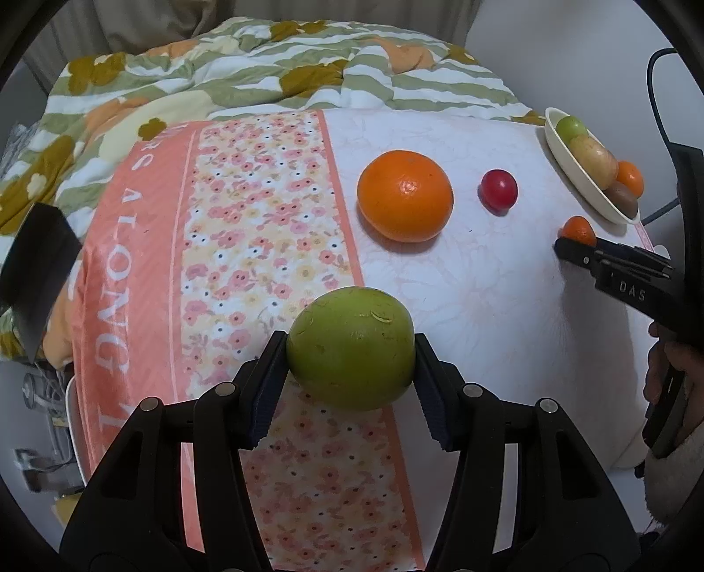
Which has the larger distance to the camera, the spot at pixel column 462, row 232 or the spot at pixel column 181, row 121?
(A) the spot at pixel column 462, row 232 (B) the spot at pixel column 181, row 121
(B)
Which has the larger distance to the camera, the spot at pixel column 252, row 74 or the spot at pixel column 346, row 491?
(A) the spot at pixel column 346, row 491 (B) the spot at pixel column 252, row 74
(B)
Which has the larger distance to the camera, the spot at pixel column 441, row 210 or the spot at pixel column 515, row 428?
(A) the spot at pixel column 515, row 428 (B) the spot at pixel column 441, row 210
(B)
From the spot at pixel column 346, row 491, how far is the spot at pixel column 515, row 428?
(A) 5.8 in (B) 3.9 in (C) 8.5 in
(B)
